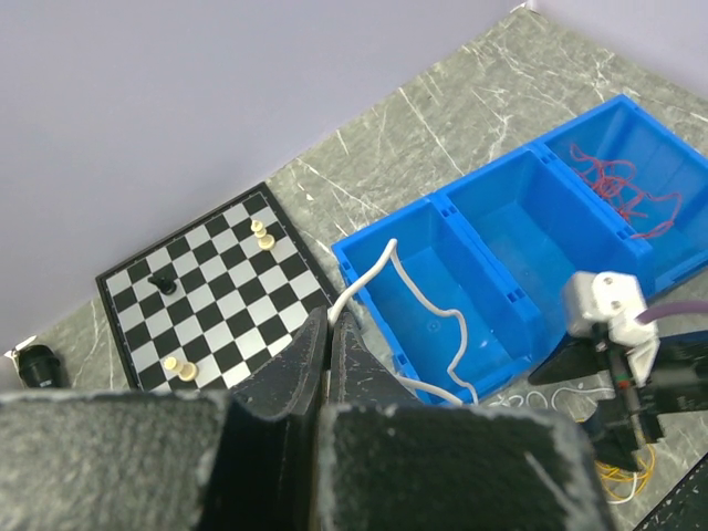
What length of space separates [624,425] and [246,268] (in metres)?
0.519

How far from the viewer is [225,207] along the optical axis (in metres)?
0.726

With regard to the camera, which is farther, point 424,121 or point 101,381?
point 424,121

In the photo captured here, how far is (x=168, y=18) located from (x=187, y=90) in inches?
3.64

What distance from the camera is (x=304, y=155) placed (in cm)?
77.9

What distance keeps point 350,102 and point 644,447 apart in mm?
672

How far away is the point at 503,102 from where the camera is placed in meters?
0.766

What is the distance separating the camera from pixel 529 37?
0.832 metres

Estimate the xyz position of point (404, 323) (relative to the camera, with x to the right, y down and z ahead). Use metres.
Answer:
(0.072, 0.077, 0.606)

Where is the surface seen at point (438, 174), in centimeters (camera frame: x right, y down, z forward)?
(14.2, -15.6, 71.6)

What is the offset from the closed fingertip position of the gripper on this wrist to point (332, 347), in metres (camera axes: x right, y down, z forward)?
(0.001, 0.002, -0.041)

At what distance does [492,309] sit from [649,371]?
228 millimetres

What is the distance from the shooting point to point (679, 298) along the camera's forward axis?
22.32 inches

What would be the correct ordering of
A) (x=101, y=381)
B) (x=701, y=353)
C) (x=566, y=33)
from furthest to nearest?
(x=566, y=33), (x=101, y=381), (x=701, y=353)

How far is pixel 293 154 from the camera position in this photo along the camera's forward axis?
0.779 meters

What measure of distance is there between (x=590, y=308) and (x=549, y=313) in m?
0.311

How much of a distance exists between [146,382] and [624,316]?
22.90 inches

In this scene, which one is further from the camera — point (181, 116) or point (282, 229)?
point (282, 229)

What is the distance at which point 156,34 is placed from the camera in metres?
0.514

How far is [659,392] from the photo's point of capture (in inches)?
12.41

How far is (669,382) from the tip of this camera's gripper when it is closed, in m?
0.295

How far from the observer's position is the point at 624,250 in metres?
0.500

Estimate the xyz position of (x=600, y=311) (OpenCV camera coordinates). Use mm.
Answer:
(164, 29, 285)

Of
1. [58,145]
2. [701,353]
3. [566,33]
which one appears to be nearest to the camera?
[701,353]

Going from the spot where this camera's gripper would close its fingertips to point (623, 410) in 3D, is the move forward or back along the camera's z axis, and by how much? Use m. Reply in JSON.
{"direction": "forward", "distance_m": 0.152}

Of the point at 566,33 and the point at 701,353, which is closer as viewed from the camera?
the point at 701,353

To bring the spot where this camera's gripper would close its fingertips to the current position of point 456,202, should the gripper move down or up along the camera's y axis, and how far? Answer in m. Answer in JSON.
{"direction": "up", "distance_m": 0.107}
